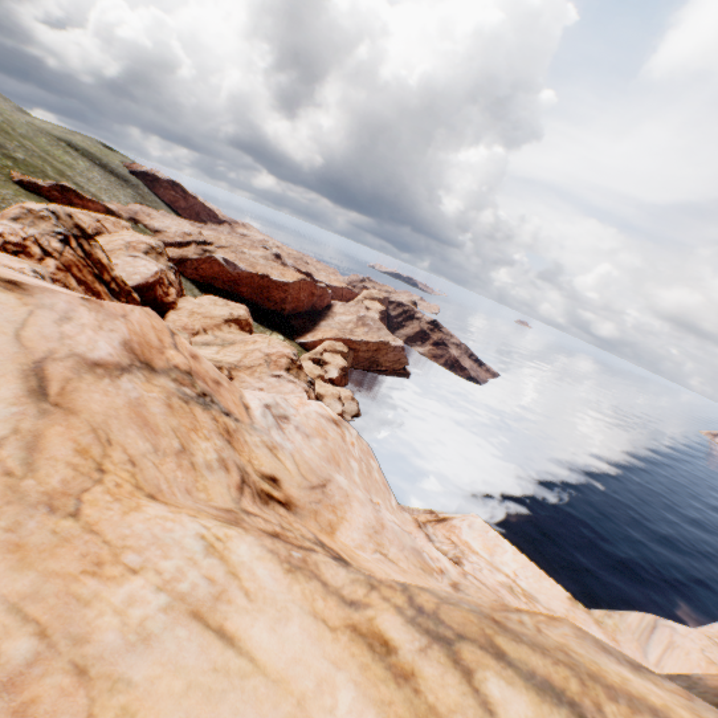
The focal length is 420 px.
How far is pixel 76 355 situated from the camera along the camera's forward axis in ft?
22.3

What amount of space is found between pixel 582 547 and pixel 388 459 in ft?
91.2

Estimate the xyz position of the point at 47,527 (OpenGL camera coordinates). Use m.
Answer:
(-3.51, -1.90, -4.51)

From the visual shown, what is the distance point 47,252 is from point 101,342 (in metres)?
39.1

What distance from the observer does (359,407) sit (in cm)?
6932

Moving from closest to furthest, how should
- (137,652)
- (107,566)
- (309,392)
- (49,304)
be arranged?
(137,652), (107,566), (49,304), (309,392)

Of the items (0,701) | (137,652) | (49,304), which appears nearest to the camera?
(0,701)

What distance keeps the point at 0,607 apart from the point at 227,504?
3.80 m

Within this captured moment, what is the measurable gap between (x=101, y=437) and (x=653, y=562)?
7689cm

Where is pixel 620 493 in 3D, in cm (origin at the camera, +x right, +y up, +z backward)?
(4880, -2547, -8208)

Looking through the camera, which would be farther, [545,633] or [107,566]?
[545,633]

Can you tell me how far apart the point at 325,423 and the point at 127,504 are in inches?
388

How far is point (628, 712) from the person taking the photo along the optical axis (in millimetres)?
5106

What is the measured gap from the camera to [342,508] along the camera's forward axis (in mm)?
10382

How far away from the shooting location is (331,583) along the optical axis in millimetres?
6073

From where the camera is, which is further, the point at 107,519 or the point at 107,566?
the point at 107,519

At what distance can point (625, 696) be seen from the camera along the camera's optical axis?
5316 mm

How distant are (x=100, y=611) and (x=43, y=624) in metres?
0.48

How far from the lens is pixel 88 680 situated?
341 centimetres

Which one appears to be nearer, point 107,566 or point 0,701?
point 0,701

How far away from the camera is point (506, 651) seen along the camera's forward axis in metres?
5.59

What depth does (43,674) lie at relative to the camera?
10.8 feet

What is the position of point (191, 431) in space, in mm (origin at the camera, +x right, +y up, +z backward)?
(-3258, -1411, -7976)
